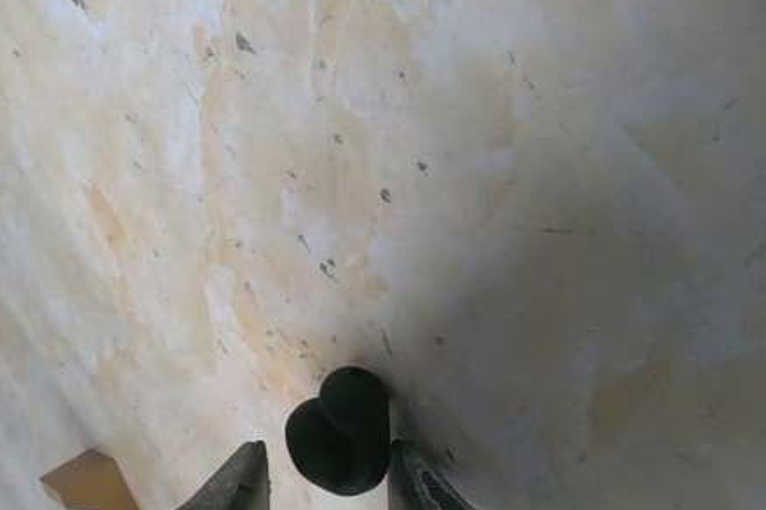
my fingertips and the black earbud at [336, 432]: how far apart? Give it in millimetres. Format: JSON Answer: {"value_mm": 6}
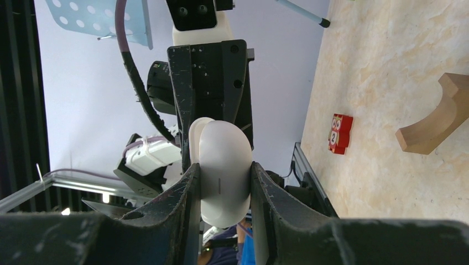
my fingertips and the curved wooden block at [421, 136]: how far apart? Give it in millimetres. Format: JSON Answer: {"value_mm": 198}
